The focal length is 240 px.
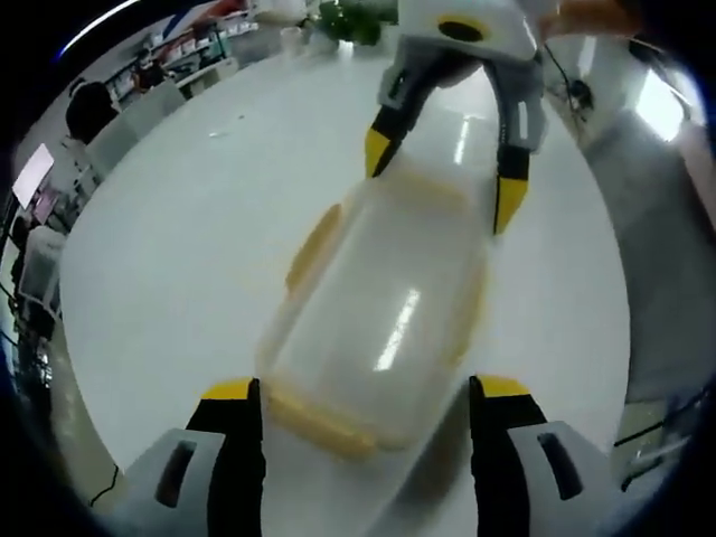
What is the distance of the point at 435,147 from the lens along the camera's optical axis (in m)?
0.226

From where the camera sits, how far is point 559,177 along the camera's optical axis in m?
0.211

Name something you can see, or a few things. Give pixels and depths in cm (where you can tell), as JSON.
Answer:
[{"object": "white table", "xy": [168, 246], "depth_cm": 17.8}, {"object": "clear container", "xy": [375, 313]}]

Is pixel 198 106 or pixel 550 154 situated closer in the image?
pixel 550 154

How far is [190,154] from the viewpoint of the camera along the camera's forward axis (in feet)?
0.871

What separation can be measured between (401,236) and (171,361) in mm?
202

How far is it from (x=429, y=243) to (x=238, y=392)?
14.9cm

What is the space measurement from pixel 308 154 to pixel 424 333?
0.205 meters

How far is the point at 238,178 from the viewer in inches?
8.46

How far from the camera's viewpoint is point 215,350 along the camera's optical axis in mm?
132

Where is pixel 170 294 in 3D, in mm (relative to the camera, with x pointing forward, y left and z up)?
(153, 168, -22)

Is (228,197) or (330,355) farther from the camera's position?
(228,197)

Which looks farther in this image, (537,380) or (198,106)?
(198,106)

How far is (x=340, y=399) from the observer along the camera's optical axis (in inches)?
4.65

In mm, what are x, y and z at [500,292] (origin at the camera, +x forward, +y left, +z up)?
(145, -93, -16)

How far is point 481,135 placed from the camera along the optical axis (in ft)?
0.799

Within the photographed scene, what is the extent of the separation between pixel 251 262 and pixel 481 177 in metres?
0.221

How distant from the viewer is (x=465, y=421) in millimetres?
108
